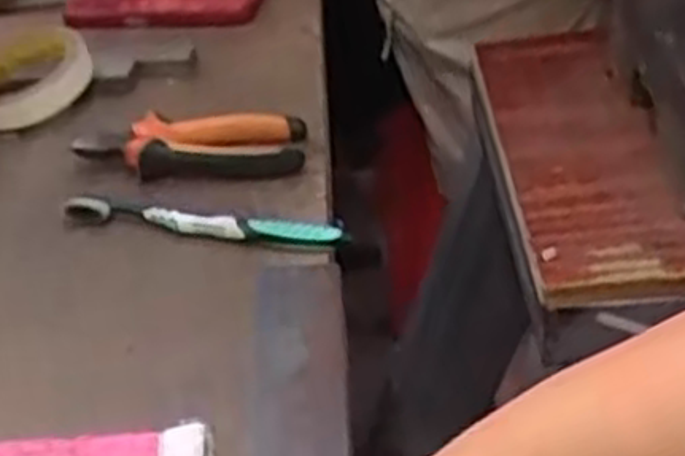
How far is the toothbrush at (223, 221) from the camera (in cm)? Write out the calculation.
Opposite edges: (63, 208), (347, 240)
True size across the line of sight ≈ 17.4 cm
Size in the image = √((347 − 63)² + (240 − 208)²) = 286 px
Focal length ≈ 1070 px
Distance from the camera = focal length × true size ÷ size in the image = 1070 × 17.4 ÷ 286 = 65.1 cm
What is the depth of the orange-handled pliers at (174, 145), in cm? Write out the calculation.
Opposite edges: (72, 147), (303, 147)
True size across the line of sight ≈ 15.4 cm
Size in the image = 303 − 72 = 231 px
Distance from the camera = focal length × true size ÷ size in the image = 1070 × 15.4 ÷ 231 = 71.3 cm
